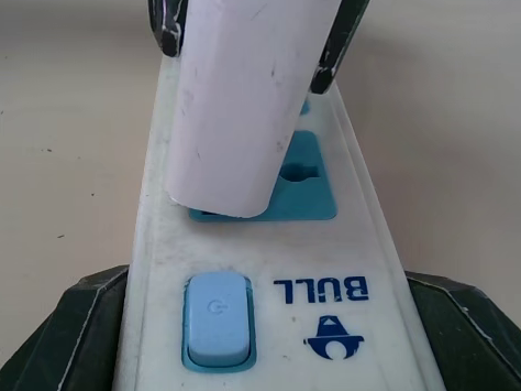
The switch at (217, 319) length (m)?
Roughly 0.018 m.
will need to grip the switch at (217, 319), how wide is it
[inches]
The switch at (217, 319): about 0.5 in.
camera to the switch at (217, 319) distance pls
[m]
The switch at (217, 319) sits about 0.077 m away.
